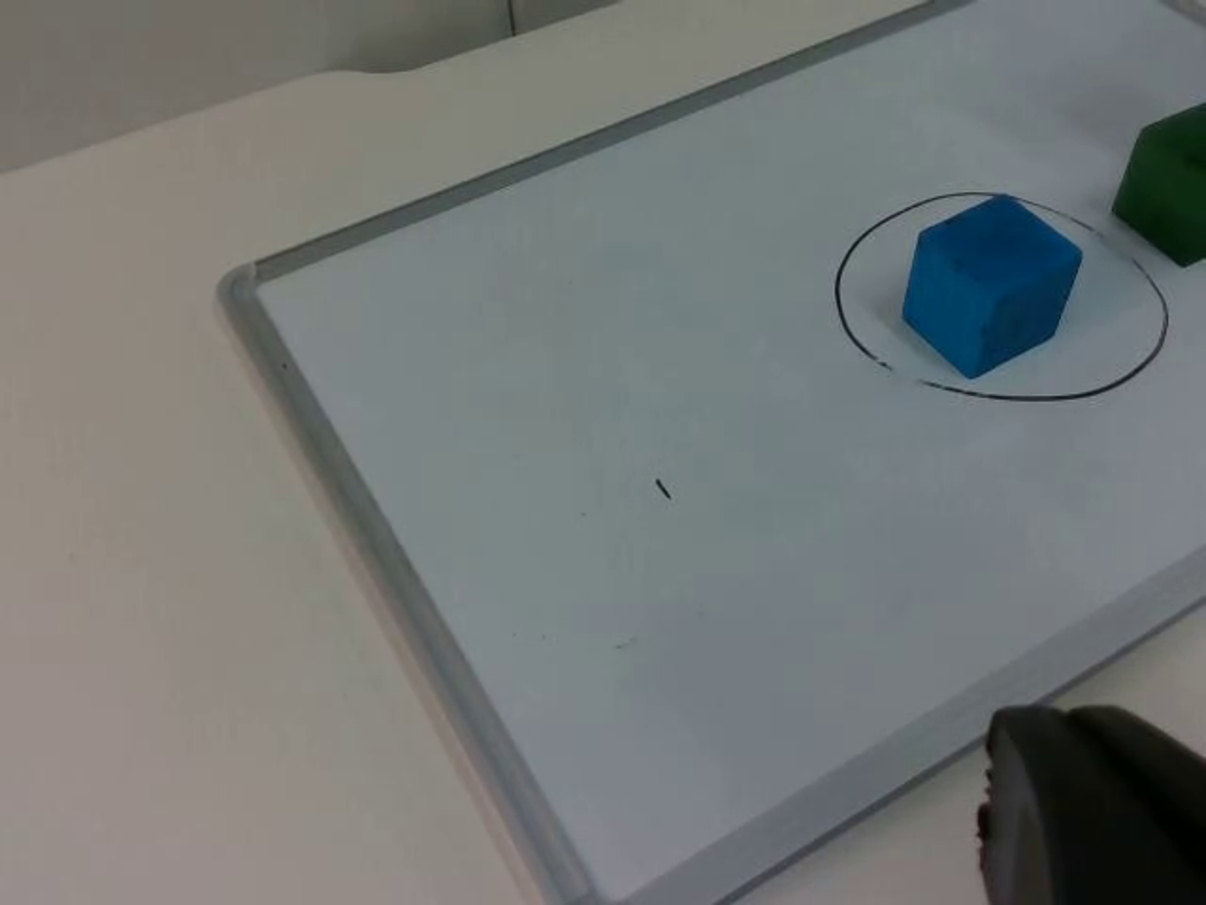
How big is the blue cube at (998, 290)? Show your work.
Real span ≈ 7.4 cm
Edges: (934, 226), (1047, 339)
Span in pixels = √((1047 − 934)² + (339 − 226)²) = 160 px
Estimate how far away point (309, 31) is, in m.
0.705
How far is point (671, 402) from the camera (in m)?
0.515
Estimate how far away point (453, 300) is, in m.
0.570
